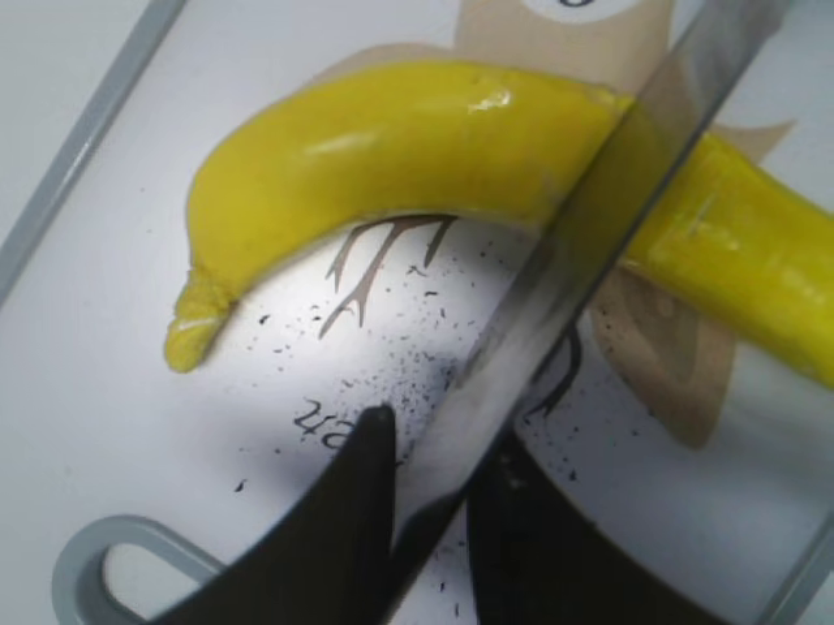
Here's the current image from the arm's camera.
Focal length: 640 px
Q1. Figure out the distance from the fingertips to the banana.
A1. 6.3 centimeters

